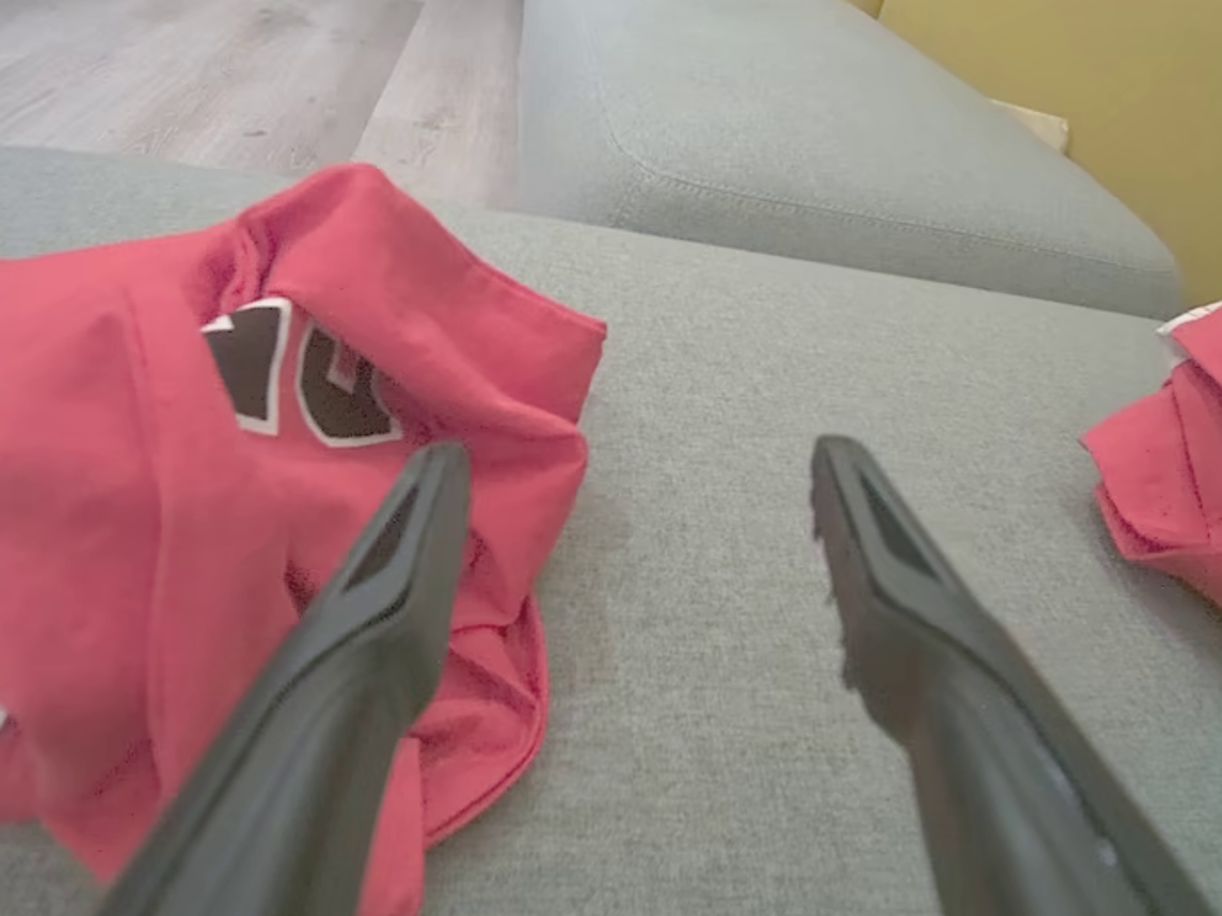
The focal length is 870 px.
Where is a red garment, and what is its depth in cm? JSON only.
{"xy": [123, 534], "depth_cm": 12.8}
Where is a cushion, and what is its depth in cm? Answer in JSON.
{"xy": [740, 120], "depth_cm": 71.4}
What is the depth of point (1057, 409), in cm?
36.6
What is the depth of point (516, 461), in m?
0.20
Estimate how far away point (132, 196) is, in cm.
37.6
